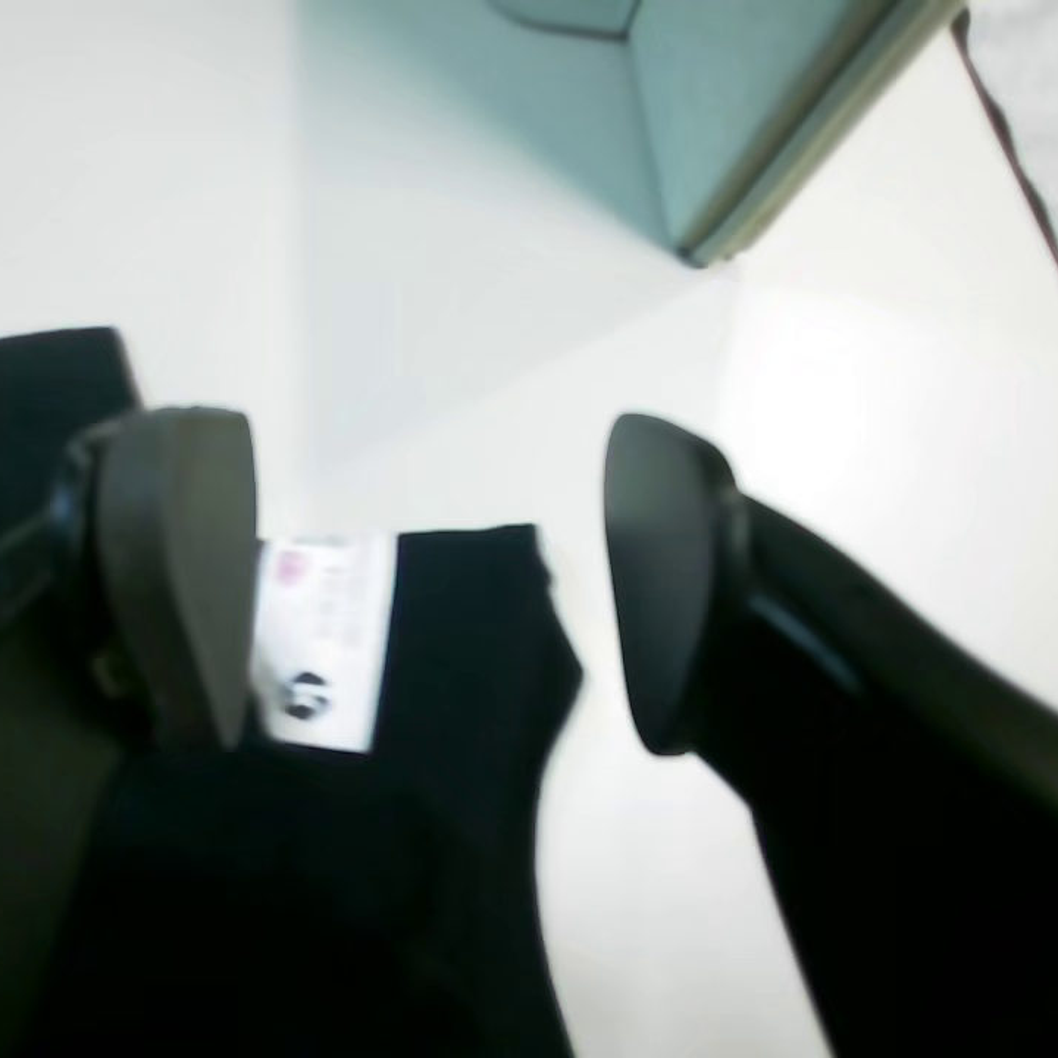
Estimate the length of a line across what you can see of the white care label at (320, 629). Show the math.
Real size: about 5.3 cm
Edges: (309, 745), (330, 539)
Size in pixels = sqrt((330 - 309)^2 + (745 - 539)^2) = 207 px
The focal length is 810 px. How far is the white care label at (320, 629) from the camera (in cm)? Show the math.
Depth = focal length * real size / size in pixels = 810 * 5.3 / 207 = 20.7 cm
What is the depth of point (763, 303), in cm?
27.8
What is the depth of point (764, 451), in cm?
25.7
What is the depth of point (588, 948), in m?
0.194
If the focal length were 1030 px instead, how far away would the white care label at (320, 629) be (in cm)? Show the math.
Depth = focal length * real size / size in pixels = 1030 * 5.3 / 207 = 26.4 cm
